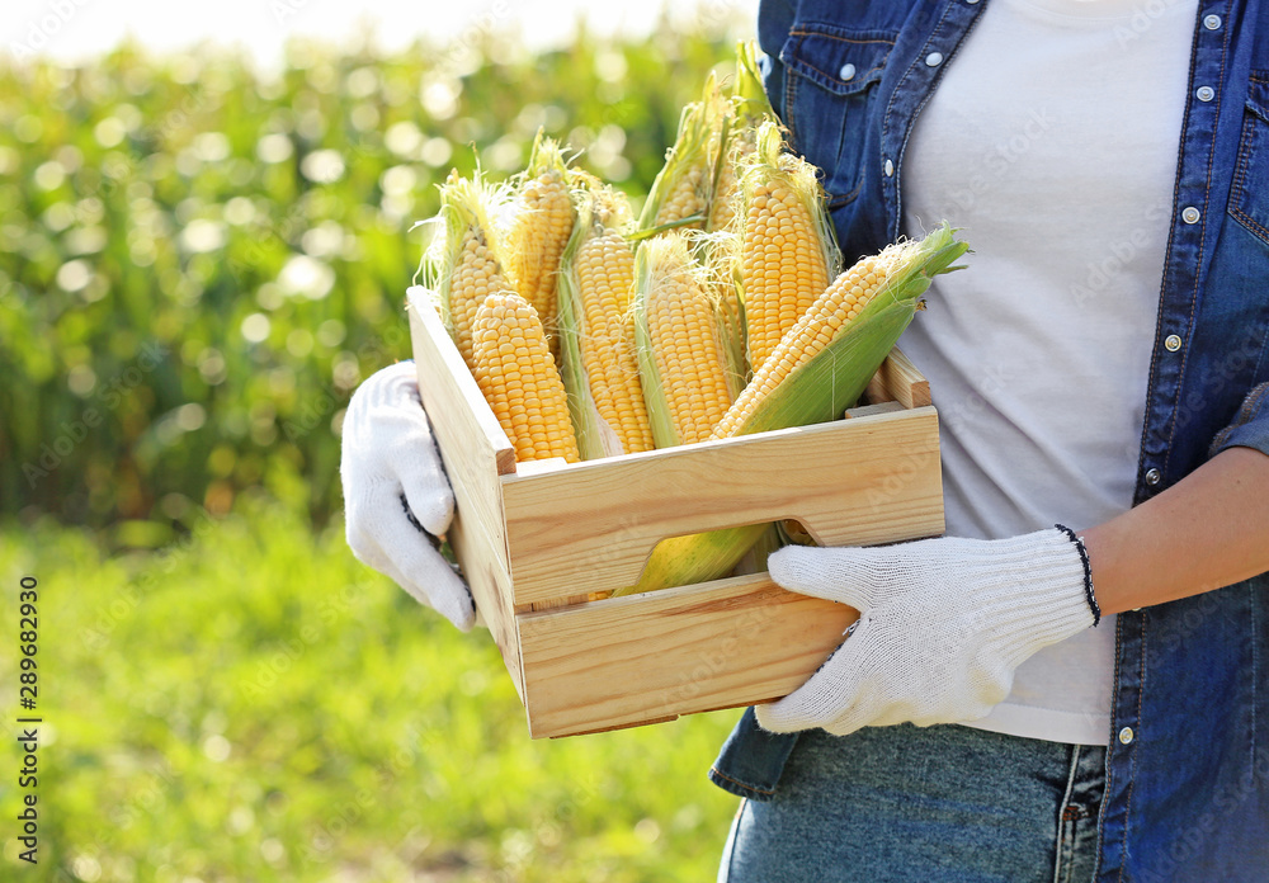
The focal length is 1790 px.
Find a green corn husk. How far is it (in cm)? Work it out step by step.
Location: (814, 401)
Opposite edges: (628, 594), (951, 228)
Apparent size = sqrt((951 - 628)^2 + (594 - 228)^2) = 488 px
Real size: about 29.9 cm
Depth = focal length * real size / apparent size = 1790 * 29.9 / 488 = 109.7 cm
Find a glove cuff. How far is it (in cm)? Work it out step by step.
Location: (1039, 590)
Opposite edges: (1038, 648), (1041, 530)
Apparent size = sqrt((1041 - 1038)^2 + (648 - 530)^2) = 118 px
Real size: about 7.2 cm
Depth = focal length * real size / apparent size = 1790 * 7.2 / 118 = 109.2 cm
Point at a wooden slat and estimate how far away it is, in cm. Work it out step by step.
Location: (718, 495)
Opposite edges: (509, 537), (935, 461)
Apparent size = sqrt((935 - 509)^2 + (537 - 461)^2) = 433 px
Real size: about 25.6 cm
Depth = focal length * real size / apparent size = 1790 * 25.6 / 433 = 105.8 cm
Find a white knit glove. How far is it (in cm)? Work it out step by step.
Location: (930, 627)
Opposite edges: (758, 708), (1083, 576)
Apparent size = sqrt((1083 - 758)^2 + (708 - 576)^2) = 351 px
Real size: about 21.3 cm
Depth = focal length * real size / apparent size = 1790 * 21.3 / 351 = 108.6 cm
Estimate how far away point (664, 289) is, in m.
1.20
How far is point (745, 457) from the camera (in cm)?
105.7
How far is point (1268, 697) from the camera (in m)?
1.19
